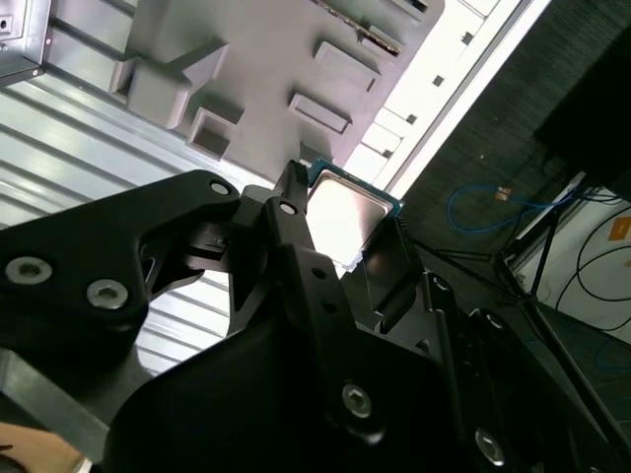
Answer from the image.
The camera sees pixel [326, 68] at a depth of 13.2 inches.
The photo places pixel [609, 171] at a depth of 36.9 inches.
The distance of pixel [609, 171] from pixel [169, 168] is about 40.3 inches.
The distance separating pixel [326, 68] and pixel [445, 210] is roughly 45.0 inches.
